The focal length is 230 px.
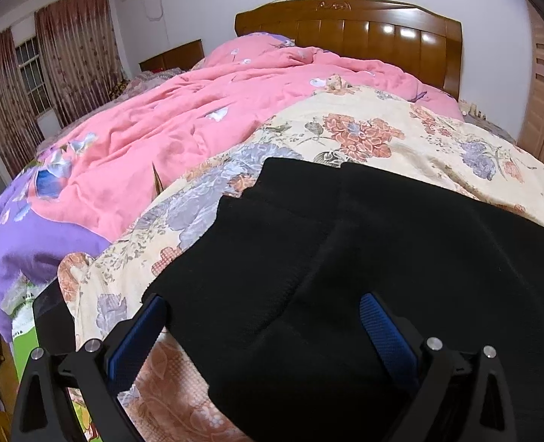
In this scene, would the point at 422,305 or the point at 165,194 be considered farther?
the point at 165,194

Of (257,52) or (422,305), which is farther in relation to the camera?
(257,52)

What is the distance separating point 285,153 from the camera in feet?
0.697

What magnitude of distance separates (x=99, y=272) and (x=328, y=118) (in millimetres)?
286

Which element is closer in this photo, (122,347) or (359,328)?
(122,347)

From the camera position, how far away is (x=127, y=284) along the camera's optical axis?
12.1 cm

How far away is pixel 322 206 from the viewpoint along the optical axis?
12.5 centimetres

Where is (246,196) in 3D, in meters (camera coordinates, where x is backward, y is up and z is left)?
(-0.139, 0.015, 0.015)

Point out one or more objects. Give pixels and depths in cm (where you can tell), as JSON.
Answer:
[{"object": "floral quilt", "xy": [397, 140], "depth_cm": 22.2}, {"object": "wooden headboard", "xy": [359, 31]}, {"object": "pink duvet", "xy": [189, 110], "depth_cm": 51.5}]

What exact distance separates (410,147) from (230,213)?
8.35 inches

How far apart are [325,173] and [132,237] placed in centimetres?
14.8

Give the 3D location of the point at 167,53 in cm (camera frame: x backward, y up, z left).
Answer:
(-205.1, 202.2, 122.2)

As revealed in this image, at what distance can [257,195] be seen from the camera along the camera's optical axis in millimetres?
138

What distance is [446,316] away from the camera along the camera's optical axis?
0.302 feet

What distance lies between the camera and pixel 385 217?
0.415ft

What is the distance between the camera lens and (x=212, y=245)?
119mm

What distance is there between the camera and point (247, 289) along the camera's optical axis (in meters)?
0.098

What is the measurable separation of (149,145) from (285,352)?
1.236ft
